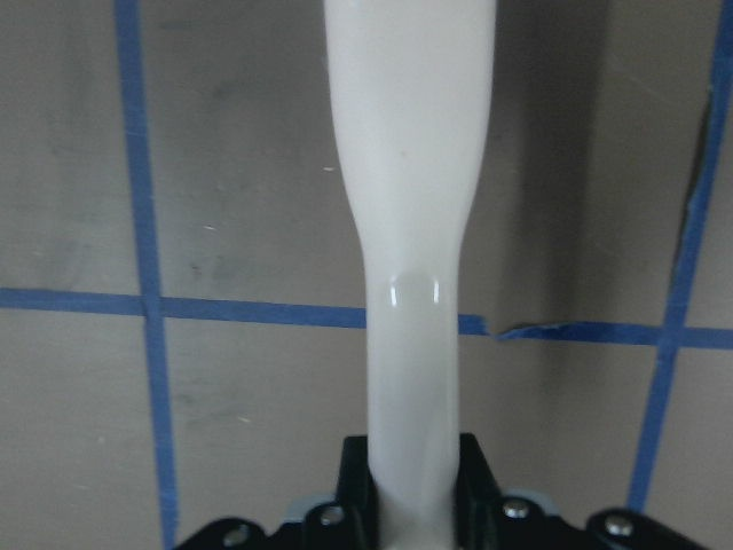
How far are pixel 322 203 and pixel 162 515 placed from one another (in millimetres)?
187

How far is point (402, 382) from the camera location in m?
0.12

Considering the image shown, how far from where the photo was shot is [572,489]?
264mm

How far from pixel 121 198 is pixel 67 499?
0.17 meters

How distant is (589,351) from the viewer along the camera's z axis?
243 mm

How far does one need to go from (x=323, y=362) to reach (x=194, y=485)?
0.321 ft

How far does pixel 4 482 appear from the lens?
10.88 inches

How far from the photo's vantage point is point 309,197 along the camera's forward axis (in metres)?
0.23

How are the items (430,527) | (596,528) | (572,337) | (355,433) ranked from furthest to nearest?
(355,433)
(572,337)
(430,527)
(596,528)

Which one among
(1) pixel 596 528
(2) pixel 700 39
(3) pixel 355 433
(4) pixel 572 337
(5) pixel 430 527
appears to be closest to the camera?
(1) pixel 596 528

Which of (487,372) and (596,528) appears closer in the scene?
(596,528)

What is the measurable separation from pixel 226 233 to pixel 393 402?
138 millimetres

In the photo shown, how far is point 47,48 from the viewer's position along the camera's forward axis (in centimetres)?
21.4

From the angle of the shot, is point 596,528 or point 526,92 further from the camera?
point 526,92

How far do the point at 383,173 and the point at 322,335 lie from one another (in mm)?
140

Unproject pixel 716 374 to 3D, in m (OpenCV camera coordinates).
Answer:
(0.161, 0.045, 0.244)

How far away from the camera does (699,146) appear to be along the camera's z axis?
214mm

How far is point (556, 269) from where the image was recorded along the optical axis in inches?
9.16

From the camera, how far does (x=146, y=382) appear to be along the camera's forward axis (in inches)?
10.08

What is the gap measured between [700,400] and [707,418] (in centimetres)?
1.1

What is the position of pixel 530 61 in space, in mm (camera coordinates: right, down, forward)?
(64, -85, 209)

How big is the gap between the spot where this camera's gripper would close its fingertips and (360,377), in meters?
0.09

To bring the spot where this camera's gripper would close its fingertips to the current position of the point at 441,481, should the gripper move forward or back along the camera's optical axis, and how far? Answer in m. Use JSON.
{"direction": "back", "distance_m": 0.034}

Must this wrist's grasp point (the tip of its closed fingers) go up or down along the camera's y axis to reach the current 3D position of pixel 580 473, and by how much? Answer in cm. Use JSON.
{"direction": "down", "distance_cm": 3.9}

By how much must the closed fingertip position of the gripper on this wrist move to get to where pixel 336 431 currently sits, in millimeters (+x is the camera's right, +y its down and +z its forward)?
(-28, 18, 100)

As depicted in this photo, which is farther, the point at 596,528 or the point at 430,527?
the point at 430,527

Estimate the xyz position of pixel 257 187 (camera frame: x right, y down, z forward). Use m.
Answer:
(-0.047, -0.038, 0.228)
